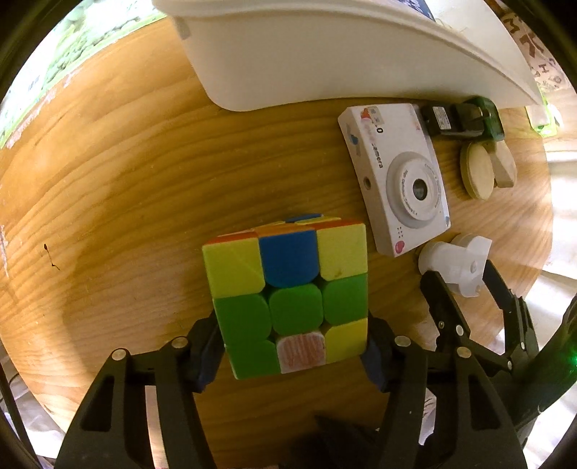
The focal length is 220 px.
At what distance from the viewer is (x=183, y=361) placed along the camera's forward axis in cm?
6.8

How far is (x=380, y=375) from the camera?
0.213ft

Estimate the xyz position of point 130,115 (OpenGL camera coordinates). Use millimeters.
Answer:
(-98, 77, -94)

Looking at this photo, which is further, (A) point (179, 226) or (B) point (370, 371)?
(A) point (179, 226)

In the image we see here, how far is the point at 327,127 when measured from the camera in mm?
118

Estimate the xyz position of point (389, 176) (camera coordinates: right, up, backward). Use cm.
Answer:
(5.3, 3.4, -10.6)

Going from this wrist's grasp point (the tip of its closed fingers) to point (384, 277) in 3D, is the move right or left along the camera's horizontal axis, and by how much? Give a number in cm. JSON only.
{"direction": "right", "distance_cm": 6.5}

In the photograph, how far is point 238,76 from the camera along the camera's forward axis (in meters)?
0.07

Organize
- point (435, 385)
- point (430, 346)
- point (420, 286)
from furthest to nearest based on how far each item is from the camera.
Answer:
point (430, 346)
point (420, 286)
point (435, 385)

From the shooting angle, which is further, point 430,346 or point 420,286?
point 430,346

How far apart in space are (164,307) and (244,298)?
3.03 inches

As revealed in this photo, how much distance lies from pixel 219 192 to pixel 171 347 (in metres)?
0.08

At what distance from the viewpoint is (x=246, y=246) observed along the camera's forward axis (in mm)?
68

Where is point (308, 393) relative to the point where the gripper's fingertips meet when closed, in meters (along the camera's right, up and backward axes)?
(0.015, -0.082, -0.010)

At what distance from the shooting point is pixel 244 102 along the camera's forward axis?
9.2cm

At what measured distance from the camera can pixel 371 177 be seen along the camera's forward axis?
0.356 feet

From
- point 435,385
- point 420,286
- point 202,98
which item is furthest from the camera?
point 420,286

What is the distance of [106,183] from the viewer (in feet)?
0.32

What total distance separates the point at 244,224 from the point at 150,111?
0.09 metres

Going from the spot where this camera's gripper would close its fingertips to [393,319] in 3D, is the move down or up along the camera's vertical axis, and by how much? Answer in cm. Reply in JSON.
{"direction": "down", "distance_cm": 2.4}

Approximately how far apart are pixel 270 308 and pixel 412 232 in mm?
92

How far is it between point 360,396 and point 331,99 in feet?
0.76

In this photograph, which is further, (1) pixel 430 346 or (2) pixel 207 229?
(1) pixel 430 346

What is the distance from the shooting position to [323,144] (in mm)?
119

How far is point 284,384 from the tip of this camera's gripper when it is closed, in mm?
69

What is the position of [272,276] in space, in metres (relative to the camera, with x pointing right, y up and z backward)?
(-0.005, -0.011, -0.071)

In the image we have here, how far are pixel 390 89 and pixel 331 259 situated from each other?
114 millimetres
